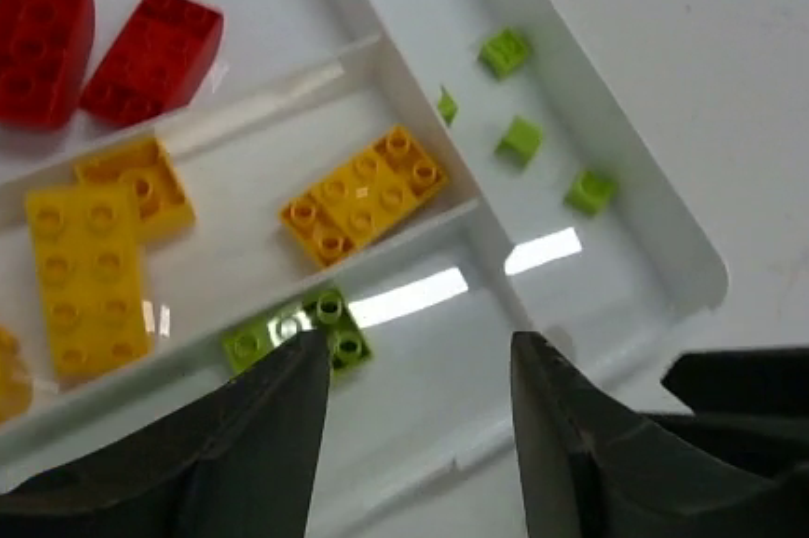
Imagine someone sliding the yellow brick at (86, 224) over to the tray at (334, 23). Right or left, in the image?
=> right
Toward which side of the frame must the green brick at (504, 53) be moved to get to the yellow brick at (86, 224)? Say left or right.
=> left
Check this for me: is the yellow brick at (86, 224) wider than 2 cm? True or false?
=> true
Judging by the image, which way, down or up, should the tray at (334, 23) go to reach the yellow brick at (86, 224)?
=> down
Assuming the yellow brick at (86, 224) stays put, should the green brick at (504, 53) be carried down or up in the picture to reach it?
=> down
